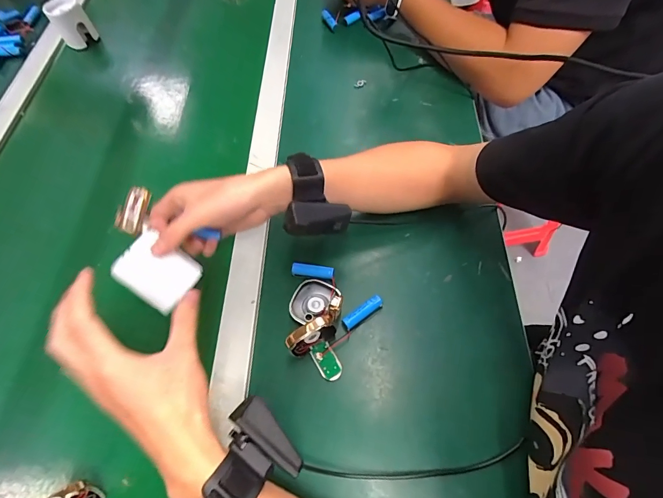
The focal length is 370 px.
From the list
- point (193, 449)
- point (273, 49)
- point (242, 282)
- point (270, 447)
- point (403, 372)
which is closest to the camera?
point (193, 449)

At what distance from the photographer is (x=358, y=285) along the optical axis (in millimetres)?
436

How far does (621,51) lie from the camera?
1.904ft

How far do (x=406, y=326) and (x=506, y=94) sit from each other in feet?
1.276

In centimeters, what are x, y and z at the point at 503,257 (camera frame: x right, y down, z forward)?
(20.6, 1.1, 44.1)

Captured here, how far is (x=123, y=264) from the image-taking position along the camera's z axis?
0.339 metres

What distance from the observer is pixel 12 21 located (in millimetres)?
737

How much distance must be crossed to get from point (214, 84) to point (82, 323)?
0.904 meters

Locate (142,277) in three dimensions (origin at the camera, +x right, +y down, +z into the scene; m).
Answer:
(-0.176, 0.027, 0.344)

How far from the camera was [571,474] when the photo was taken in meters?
0.226

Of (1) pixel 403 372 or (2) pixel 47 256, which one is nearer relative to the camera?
(1) pixel 403 372

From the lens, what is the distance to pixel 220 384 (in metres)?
0.391

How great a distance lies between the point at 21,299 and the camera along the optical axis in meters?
0.552

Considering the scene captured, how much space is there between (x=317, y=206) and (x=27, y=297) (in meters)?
0.493

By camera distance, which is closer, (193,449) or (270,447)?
(193,449)

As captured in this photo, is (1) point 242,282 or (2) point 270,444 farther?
(1) point 242,282

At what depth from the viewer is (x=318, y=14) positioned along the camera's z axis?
0.718 meters

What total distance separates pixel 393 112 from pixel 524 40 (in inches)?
7.73

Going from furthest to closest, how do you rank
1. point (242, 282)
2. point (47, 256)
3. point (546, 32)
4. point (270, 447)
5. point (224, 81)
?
point (224, 81) > point (47, 256) > point (546, 32) > point (242, 282) > point (270, 447)

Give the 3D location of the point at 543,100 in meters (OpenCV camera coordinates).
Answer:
(0.388, -0.272, 0.674)

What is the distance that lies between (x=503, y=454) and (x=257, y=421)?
233 millimetres

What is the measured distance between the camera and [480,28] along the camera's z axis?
534 millimetres

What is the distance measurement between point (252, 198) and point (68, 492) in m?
0.302
